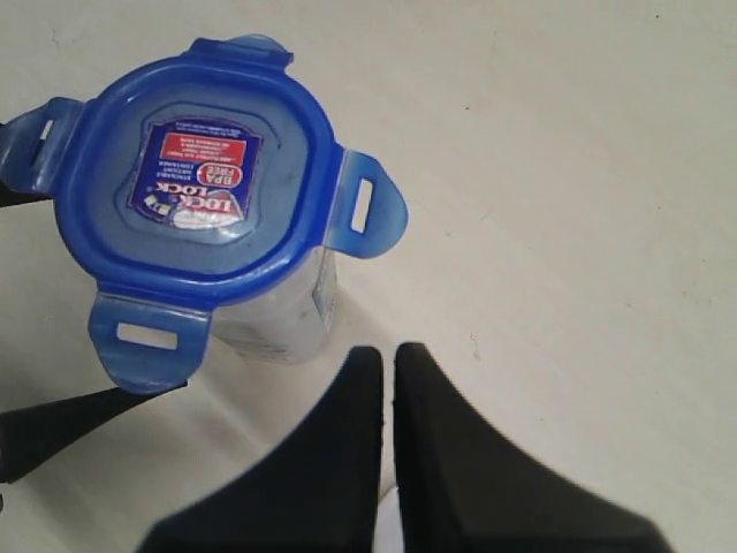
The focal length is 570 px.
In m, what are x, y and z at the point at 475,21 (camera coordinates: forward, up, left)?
(0.416, 0.170, -0.078)

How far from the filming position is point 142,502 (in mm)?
301

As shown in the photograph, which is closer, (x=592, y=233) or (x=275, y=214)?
(x=275, y=214)

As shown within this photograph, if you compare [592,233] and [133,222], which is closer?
[133,222]

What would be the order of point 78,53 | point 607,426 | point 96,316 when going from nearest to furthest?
1. point 96,316
2. point 607,426
3. point 78,53

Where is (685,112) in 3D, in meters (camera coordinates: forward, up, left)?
(0.390, 0.097, -0.217)

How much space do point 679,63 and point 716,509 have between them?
290mm

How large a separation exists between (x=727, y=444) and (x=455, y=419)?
1.000 ft

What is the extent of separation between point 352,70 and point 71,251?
273mm

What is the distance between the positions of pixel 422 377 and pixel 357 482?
0.035 meters

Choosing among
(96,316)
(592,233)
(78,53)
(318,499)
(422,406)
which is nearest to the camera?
(318,499)

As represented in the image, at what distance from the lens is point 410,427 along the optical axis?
87 mm

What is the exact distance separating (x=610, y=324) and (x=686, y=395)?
0.055 metres

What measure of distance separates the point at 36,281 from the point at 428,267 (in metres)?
0.236

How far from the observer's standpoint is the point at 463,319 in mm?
337

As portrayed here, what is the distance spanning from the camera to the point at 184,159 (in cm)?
17.9

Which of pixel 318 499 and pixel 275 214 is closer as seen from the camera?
pixel 318 499

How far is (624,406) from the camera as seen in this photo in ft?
1.051

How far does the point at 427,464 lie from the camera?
0.071 m

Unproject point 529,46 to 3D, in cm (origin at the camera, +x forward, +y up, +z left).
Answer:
(40.9, 14.9, -11.6)

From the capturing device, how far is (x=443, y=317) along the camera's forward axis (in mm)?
337

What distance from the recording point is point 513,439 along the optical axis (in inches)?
12.35

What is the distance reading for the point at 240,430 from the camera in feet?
1.030
